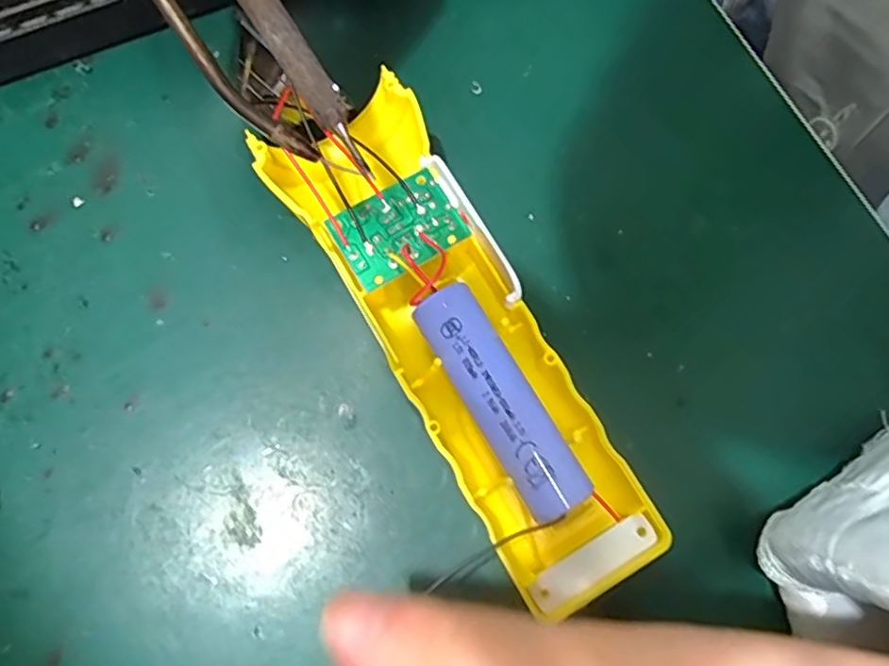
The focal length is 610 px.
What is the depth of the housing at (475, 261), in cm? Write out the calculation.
Edge pixels: (246, 129), (553, 620)
Real size ≈ 16.7 cm
Size in the image = √((553 − 246)² + (620 − 129)²) = 579 px
Distance from the camera = focal length × real size / size in the image = 610 × 16.7 / 579 = 17.6 cm
